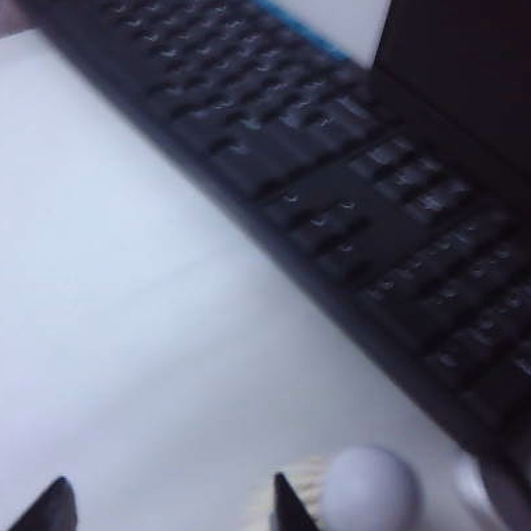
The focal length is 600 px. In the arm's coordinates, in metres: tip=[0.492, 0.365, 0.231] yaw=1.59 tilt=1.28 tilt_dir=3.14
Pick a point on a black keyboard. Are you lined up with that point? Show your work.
Black keyboard: at (465, 303)
Where the gripper would land if lowered straight down: below the picture
Gap right in the picture: about 0.115 m
Gap up in the picture: about 0.122 m
Picture right, in the arm's axes = (cos(yaw), sin(yaw)) = (cos(1.59), sin(1.59)) = (-0.019, 1.000)
Picture up, in the arm's axes = (-sin(yaw), cos(yaw)) = (-1.000, -0.019)
Move = gap right * picture right + gap up * picture up = 0.115 * (-0.019, 1.000) + 0.122 * (-1.000, -0.019) = (-0.124, 0.113) m
Goal = tip + move = (0.492, 0.365) + (-0.124, 0.113) = (0.368, 0.478) m
Distance to move = sqrt((-0.124)^2 + 0.113^2) = 0.168 m
Lined up (within 0.02 m)? 0.168 >= 0.02, so no
